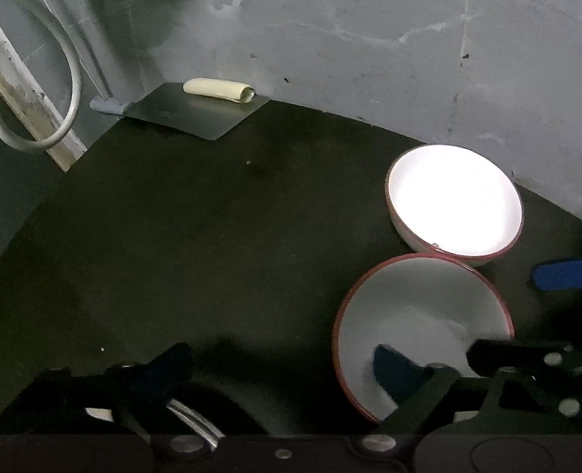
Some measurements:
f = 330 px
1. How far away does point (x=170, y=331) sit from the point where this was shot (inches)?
Its depth is about 8 inches.
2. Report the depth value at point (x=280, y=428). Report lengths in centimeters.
Depth: 16 centimeters.
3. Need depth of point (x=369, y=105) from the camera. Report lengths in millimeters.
Around 267 millimeters.
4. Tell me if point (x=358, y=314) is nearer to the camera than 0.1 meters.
no
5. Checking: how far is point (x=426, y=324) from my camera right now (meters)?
Maybe 0.17 meters.
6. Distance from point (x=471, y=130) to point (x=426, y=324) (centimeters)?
roughly 16 centimeters
